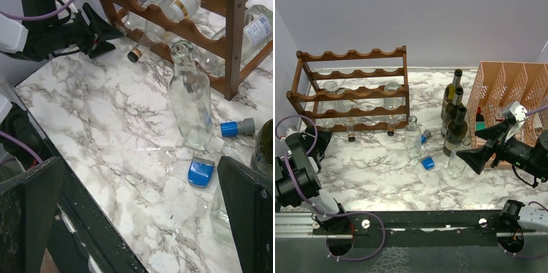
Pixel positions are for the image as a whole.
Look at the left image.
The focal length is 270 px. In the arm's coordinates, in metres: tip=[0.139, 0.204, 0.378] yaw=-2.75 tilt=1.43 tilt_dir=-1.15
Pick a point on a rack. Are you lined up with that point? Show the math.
Rack: at (232, 17)
Going straight down, the gripper lands at: (194, 248)
Gap right in the image ≈ 0.103 m
Gap up in the image ≈ 0.291 m
Image right, in the arm's axes = (cos(yaw), sin(yaw)) = (cos(-2.75), sin(-2.75)) = (-0.924, -0.382)
Image up, in the arm's axes = (-sin(yaw), cos(yaw)) = (0.382, -0.924)
Move = gap right × image right + gap up × image up = 0.103 × (-0.924, -0.382) + 0.291 × (0.382, -0.924) = (0.016, -0.308) m
Goal = tip + move = (0.139, 0.204) + (0.016, -0.308) = (0.155, -0.104) m
Length of the move = √(0.016² + (-0.308)²) = 0.308 m
Lined up (within 0.02 m)? 0.308 ≥ 0.02, so no
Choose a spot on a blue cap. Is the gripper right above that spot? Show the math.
Blue cap: at (234, 128)
Going straight down, the gripper lands at: (194, 248)
Gap right in the image ≈ 0.100 m
Gap up in the image ≈ 0.210 m
Image right, in the arm's axes = (cos(yaw), sin(yaw)) = (cos(-2.75), sin(-2.75)) = (-0.924, -0.382)
Image up, in the arm's axes = (-sin(yaw), cos(yaw)) = (0.382, -0.924)
Move = gap right × image right + gap up × image up = 0.100 × (-0.924, -0.382) + 0.210 × (0.382, -0.924) = (-0.012, -0.232) m
Goal = tip + move = (0.139, 0.204) + (-0.012, -0.232) = (0.127, -0.028) m
Length of the move = √((-0.012)² + (-0.232)²) = 0.232 m
Lined up (within 0.02 m)? 0.232 ≥ 0.02, so no
